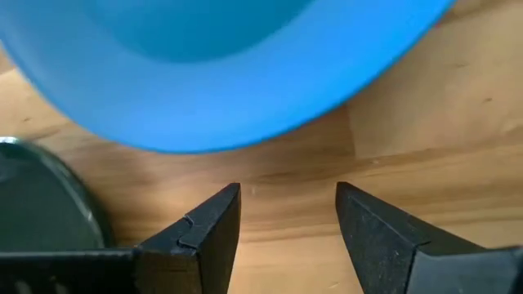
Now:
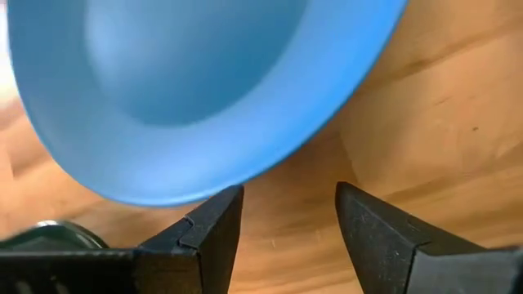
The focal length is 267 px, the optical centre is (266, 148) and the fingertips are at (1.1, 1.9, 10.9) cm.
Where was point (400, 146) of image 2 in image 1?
[404, 108]
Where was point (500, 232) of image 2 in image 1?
[487, 206]
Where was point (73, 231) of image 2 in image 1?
[37, 154]
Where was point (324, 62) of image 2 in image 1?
out of view
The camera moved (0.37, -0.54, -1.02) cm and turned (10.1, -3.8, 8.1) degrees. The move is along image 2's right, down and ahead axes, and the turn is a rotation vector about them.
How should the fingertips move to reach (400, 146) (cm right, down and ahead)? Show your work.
Same point in image 1: (404, 108)
Lens distortion: small
With the camera's turn undone = (404, 108) rotated by (-10.1, 3.8, -8.1) degrees = (421, 134)
Shift in x = 421 - 400 = 21 px
Pixels from centre = 421 - 266 = 155 px
Depth = (focal length × move right - pixels from centre × move ahead) / shift = (267 × 0.37 - 155 × (-1.02)) / 21 = (98.79 - (-158.1)) / 21 = 256.89 / 21 = 12.2 cm
Right of the camera = (x - centre x) × depth / focal length = (400 - 266) × 12.2 / 267 = 6.1 cm
Down from the camera = (y - centre y) × depth / focal length = (146 - 148) × 12.2 / 267 = -0.1 cm
Offset = (right, down, depth) - fingertips = (6.1, -0.1, 12.2) - (1.1, 1.9, 10.9) = (5.0, -2.0, 1.3) cm
Is that point where the fingertips would close? no
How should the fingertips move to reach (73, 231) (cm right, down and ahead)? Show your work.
Same point in image 1: (37, 154)
Lens distortion: small
With the camera's turn undone = (37, 154) rotated by (-10.1, 3.8, -8.1) degrees = (66, 231)
Shift in x = 66 - 73 = -7 px, too small to triangulate
Depth by eye ≈ 16.4 cm
Right of the camera ≈ -12.0 cm
Down from the camera ≈ 5.2 cm
Offset = (right, down, depth) - fingertips = (-12.0, 5.2, 16.4) - (1.1, 1.9, 10.9) = (-13.1, 3.3, 5.5) cm
Is that point where the fingertips would close? no
